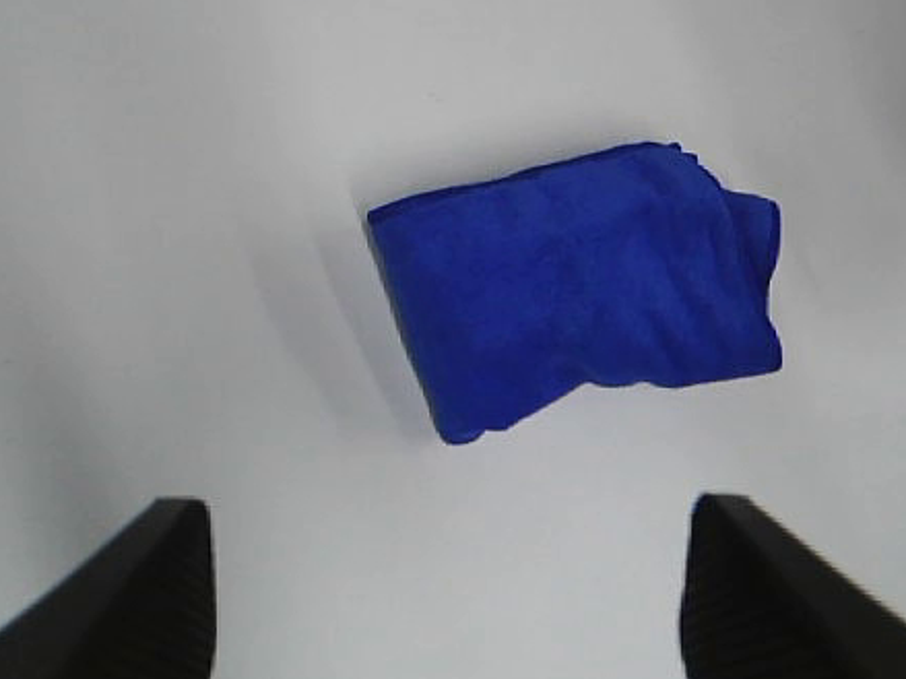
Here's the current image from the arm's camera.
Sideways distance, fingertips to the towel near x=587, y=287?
Right 0.062 m.
